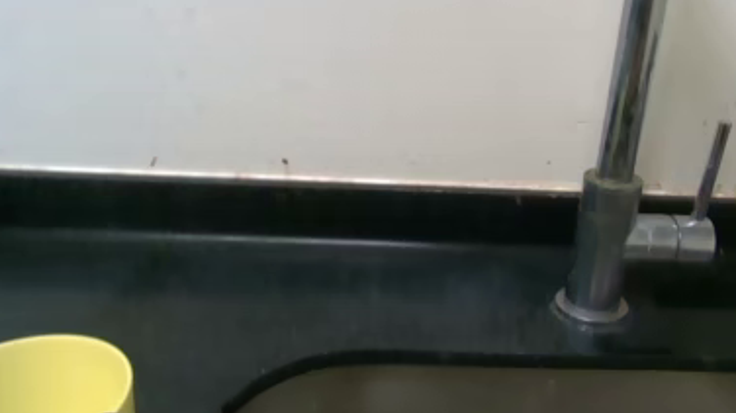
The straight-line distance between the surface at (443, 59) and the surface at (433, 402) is 21 cm.
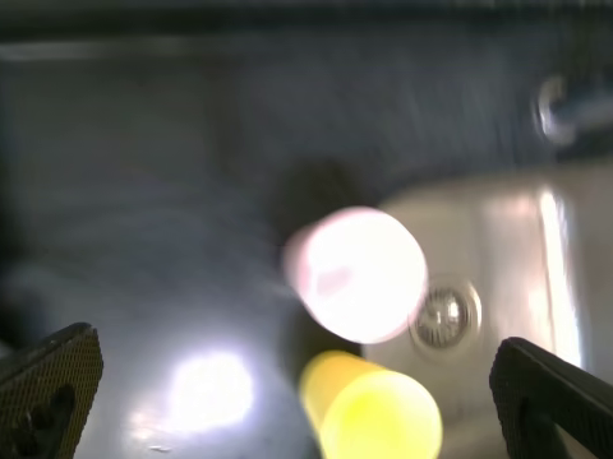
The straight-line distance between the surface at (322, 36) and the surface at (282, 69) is 5 cm.
